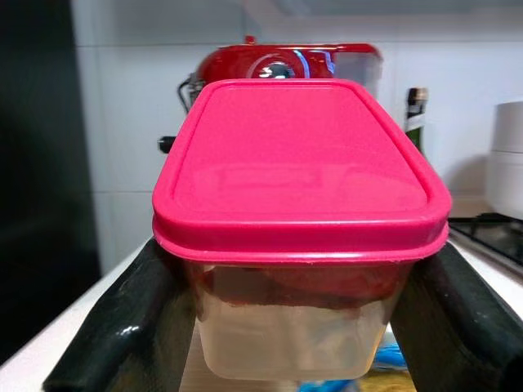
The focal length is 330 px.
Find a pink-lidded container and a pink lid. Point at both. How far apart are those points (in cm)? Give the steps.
Pink-lidded container: at (298, 204), depth ≈ 6.5 cm
Pink lid: at (292, 171), depth ≈ 7.9 cm
Difference across the image ≈ 0.8 cm
Depth difference = 7.9 − 6.5 = 1.4 cm
Total distance = √(difference across the image² + depth difference²) = √(0.8² + 1.4²) = 1.6 cm
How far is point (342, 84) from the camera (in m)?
0.127
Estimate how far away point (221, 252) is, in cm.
6.3
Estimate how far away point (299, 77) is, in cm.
41.2
